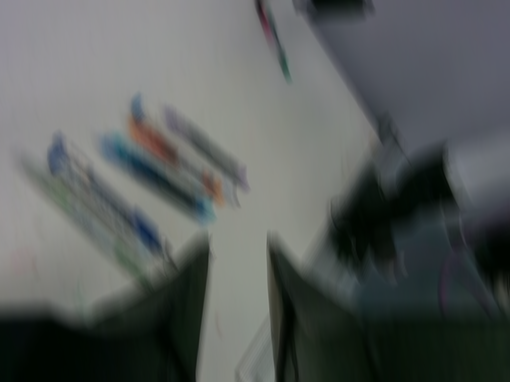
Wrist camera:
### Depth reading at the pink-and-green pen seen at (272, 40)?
About 501 mm

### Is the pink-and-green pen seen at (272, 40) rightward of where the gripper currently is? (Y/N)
Y

